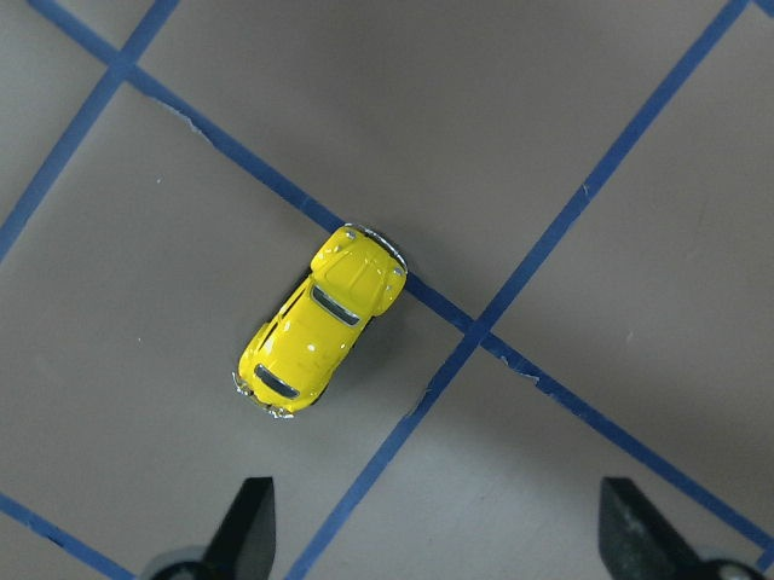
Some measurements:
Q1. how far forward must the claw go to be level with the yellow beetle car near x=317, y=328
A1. about 12.2 cm

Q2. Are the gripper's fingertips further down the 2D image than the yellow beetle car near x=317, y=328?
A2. yes

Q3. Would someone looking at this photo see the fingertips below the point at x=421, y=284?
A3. yes

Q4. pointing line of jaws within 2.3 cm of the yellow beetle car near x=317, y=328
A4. no

